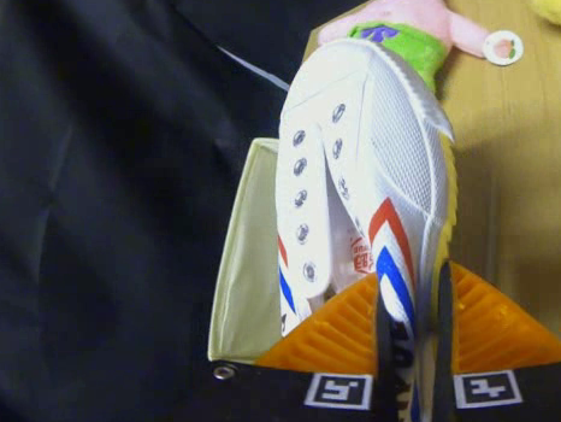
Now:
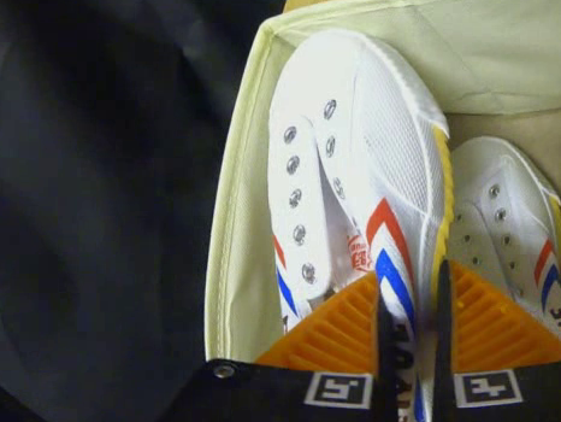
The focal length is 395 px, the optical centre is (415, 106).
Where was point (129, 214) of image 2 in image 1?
[165, 269]
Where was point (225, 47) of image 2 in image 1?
[248, 140]
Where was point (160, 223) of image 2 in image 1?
[192, 279]
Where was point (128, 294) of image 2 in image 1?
[159, 334]
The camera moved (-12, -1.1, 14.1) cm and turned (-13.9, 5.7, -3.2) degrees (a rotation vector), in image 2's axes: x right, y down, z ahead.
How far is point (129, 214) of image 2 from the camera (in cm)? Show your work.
In image 1: (165, 269)
Lens distortion: too large to triangulate
Estimated depth ≈ 55.6 cm
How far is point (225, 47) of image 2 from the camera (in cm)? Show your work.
In image 1: (248, 140)
Lens distortion: too large to triangulate
Estimated depth ≈ 75.0 cm
